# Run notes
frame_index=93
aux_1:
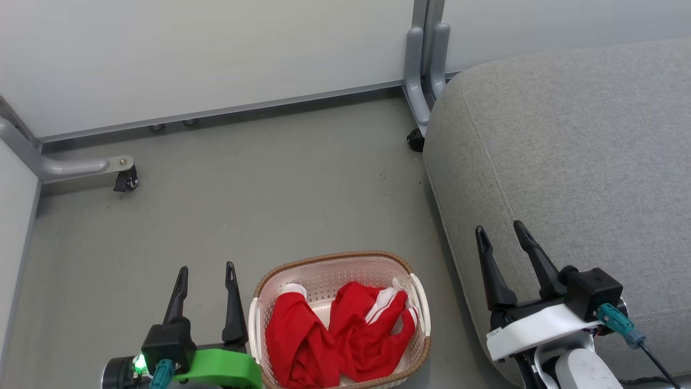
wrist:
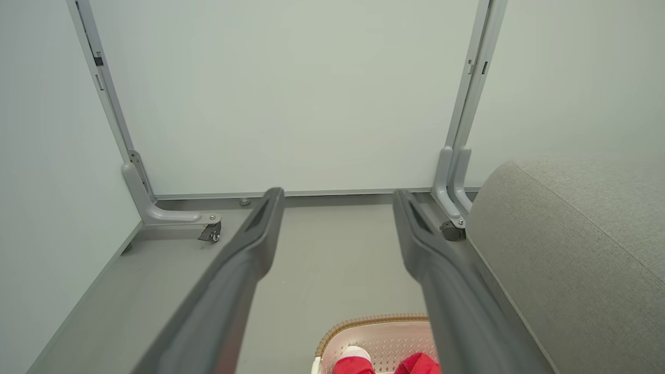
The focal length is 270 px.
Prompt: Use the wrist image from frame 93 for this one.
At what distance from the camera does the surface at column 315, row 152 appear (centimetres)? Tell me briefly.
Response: About 84.3 centimetres.

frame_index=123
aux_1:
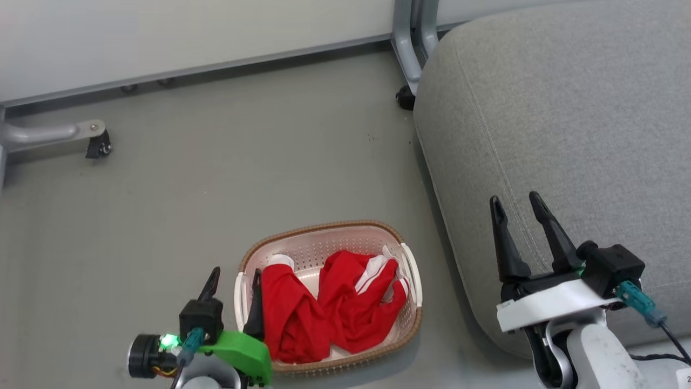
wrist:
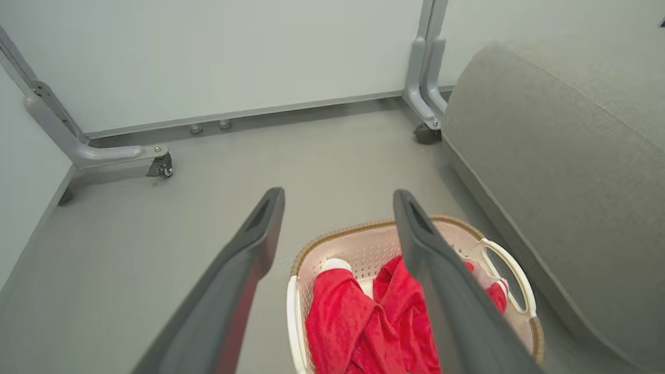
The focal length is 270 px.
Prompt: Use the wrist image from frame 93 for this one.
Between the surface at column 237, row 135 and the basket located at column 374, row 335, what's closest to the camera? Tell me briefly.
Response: the basket located at column 374, row 335

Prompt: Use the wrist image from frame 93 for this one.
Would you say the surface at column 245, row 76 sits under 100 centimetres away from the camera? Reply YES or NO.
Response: YES.

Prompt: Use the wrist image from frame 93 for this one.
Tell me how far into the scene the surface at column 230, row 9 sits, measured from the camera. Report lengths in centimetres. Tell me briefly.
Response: About 62.1 centimetres from the camera.

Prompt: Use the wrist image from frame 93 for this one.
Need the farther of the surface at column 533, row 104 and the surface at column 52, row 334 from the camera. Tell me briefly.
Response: The surface at column 533, row 104, I'd say.

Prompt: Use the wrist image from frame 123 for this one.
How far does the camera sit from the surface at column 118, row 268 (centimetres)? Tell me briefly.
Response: 53.6 centimetres, roughly.

